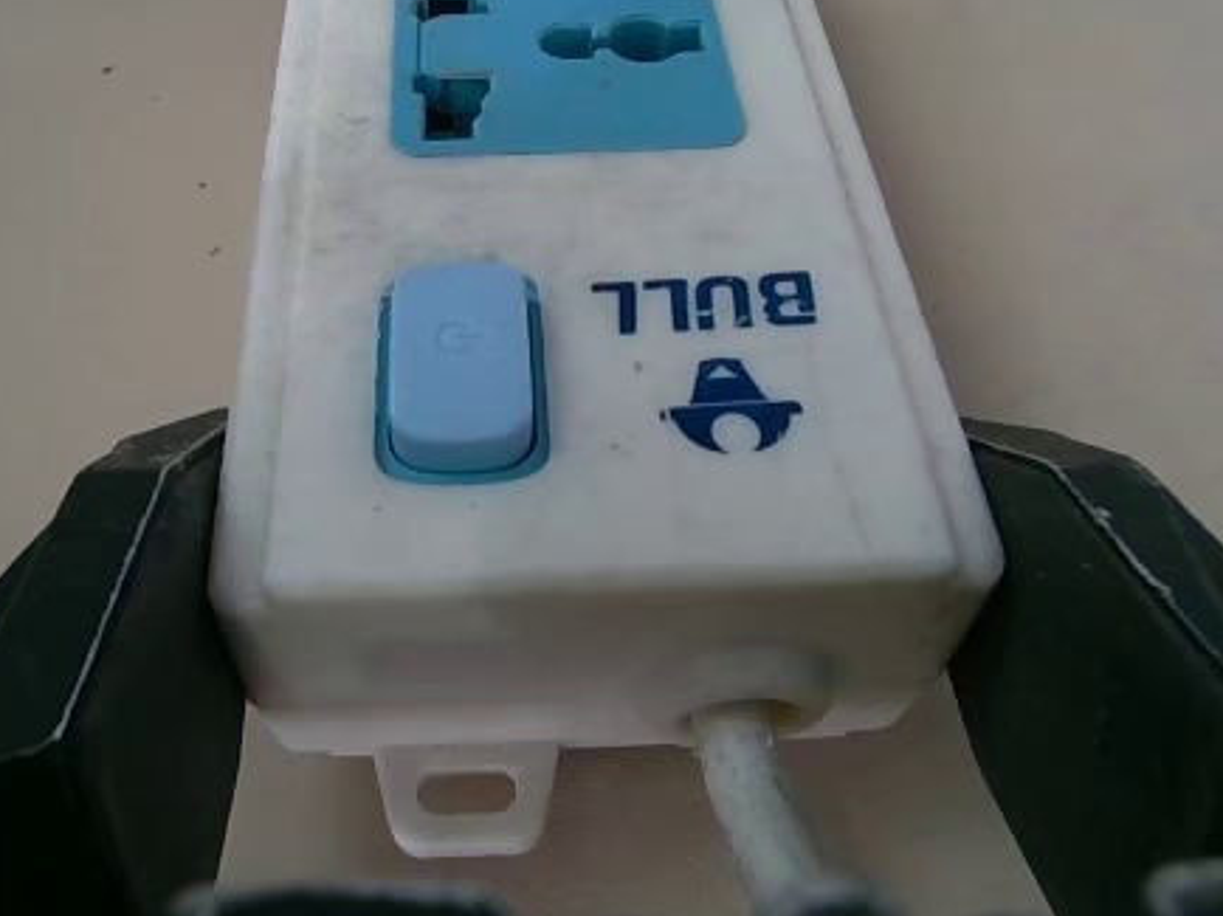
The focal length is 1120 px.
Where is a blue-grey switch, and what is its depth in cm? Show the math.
Position in the image: (460, 415)
Edge pixels: (387, 367), (531, 367)
Span in pixels = 531 - 387 = 144 px
Real span ≈ 1.0 cm
Distance = focal length * real span / span in pixels = 1120 * 1.0 / 144 = 7.8 cm
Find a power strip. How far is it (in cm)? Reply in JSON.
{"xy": [598, 463], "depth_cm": 7.8}
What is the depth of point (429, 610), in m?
0.074
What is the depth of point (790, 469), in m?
0.077
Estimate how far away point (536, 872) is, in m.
0.100
